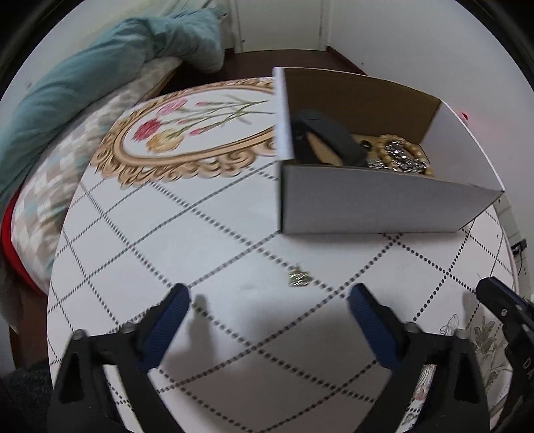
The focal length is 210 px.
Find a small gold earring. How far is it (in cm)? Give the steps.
Pixel: (298, 276)
Endpoints: (288, 277), (311, 277)
Size in pixels = 311 - 288 = 23 px
Actual size: about 1.5 cm
Depth = focal length * actual size / size in pixels = 210 * 1.5 / 23 = 13.7 cm
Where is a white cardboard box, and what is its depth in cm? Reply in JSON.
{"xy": [367, 207], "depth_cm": 10.7}
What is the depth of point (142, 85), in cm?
35.3
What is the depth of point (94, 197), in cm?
17.3
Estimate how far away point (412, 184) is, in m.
0.08
